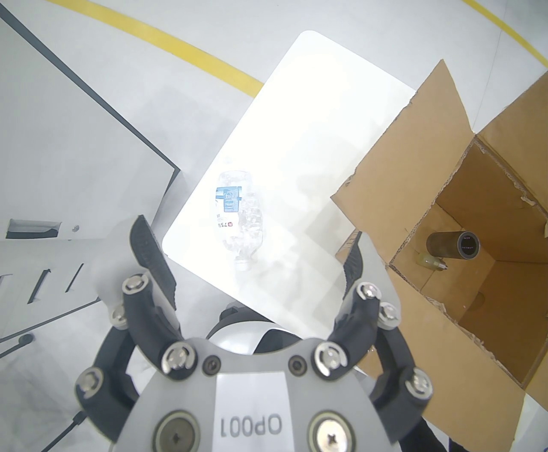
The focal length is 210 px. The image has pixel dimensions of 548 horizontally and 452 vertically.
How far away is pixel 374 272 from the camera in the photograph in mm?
93

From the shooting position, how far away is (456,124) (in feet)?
0.812

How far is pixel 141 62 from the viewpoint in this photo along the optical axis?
1.051 m

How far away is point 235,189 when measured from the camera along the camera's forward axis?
356mm

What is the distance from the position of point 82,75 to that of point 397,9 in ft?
6.313

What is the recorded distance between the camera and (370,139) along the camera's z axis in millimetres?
428

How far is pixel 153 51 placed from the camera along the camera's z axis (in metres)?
1.056

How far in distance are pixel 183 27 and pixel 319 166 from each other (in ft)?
4.253

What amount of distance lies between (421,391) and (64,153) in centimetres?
64.9

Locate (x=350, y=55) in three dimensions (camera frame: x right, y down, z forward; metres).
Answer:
(0.206, -0.380, 0.446)

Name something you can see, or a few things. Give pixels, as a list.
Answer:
- clear plastic bottle (239, 218)

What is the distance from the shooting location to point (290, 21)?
43.77 inches

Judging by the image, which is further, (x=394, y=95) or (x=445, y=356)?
(x=394, y=95)

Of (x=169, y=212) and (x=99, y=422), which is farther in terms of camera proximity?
(x=169, y=212)

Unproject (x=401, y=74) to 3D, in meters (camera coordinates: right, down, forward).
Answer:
(0.815, -0.855, 1.116)

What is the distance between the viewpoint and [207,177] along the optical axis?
41.0 centimetres

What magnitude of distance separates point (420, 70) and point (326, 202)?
137.5 centimetres

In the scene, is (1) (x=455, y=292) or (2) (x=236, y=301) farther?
(2) (x=236, y=301)
